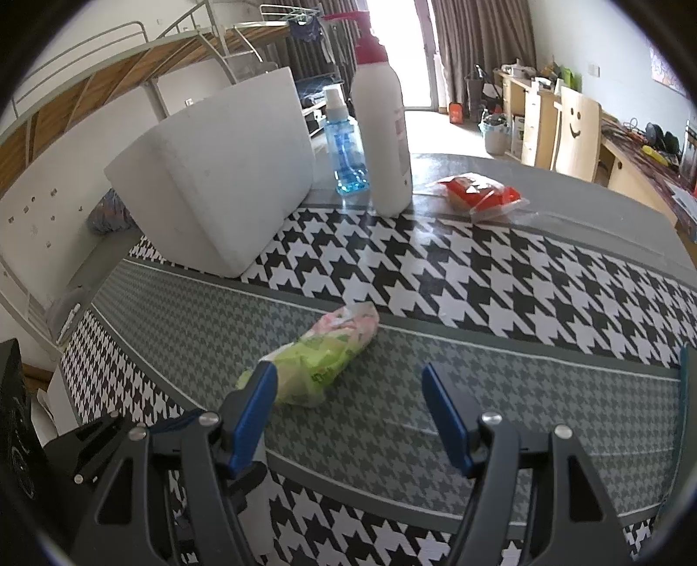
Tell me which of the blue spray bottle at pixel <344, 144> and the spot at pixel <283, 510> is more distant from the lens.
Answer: The blue spray bottle at pixel <344, 144>
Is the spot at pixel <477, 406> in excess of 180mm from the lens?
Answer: No
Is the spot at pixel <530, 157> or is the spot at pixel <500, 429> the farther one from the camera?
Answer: The spot at pixel <530, 157>
